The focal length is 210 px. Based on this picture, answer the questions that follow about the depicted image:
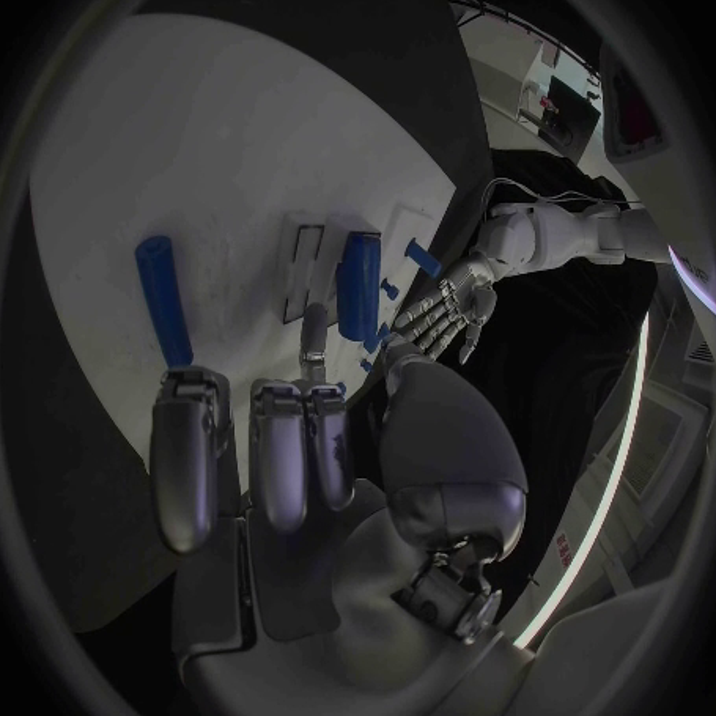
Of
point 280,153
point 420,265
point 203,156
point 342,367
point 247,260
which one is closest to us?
point 203,156

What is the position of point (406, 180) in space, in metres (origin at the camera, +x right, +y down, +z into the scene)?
(0.043, -0.125, 0.159)

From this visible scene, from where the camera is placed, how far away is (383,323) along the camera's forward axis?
328mm

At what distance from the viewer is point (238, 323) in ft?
0.37

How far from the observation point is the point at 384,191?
0.483ft

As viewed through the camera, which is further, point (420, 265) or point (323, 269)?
point (420, 265)

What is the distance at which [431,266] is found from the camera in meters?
0.22

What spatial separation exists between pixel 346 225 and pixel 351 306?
4.3cm

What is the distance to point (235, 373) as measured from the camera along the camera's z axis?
134mm

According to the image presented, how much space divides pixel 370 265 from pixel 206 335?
0.341 feet

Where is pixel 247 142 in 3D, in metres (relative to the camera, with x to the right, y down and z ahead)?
(-0.043, -0.069, 0.060)

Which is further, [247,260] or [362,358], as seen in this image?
[362,358]

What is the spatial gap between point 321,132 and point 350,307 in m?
0.09

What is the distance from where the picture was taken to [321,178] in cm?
10.0

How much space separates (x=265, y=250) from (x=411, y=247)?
0.583 ft

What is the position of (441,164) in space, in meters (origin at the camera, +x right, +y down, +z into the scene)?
(0.093, -0.172, 0.188)

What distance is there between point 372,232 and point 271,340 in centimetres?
9.6

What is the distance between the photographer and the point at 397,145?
0.410 ft

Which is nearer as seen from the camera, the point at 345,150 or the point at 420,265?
the point at 345,150

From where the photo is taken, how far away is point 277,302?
131 millimetres

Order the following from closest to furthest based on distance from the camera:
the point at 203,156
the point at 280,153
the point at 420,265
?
the point at 203,156 → the point at 280,153 → the point at 420,265

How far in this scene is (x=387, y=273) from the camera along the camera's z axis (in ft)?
0.77

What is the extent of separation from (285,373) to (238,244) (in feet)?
0.38
